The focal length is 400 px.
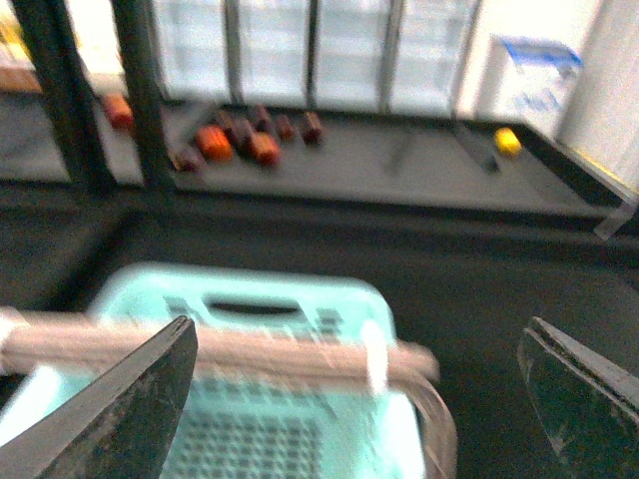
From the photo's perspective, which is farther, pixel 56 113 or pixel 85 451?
pixel 56 113

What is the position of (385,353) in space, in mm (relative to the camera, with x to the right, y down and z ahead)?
(37, 61, 222)

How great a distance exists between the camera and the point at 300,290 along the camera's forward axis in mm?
447

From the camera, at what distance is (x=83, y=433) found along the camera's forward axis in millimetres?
62

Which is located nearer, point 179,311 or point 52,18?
point 179,311

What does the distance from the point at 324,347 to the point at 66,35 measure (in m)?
0.782

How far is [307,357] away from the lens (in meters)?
0.217

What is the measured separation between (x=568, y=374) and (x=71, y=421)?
0.094 metres

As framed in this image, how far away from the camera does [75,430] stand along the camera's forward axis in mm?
62

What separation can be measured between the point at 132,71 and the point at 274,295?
1.654 feet

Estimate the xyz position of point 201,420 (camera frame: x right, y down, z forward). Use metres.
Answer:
(-0.146, 0.218, 0.490)

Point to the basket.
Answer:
(251, 300)

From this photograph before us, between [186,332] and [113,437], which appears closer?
[113,437]

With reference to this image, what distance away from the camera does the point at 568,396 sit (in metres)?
0.083

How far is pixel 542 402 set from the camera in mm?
91

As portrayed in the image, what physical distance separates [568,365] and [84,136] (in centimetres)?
90.7

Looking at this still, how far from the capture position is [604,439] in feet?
0.243

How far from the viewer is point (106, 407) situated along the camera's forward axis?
2.64 inches
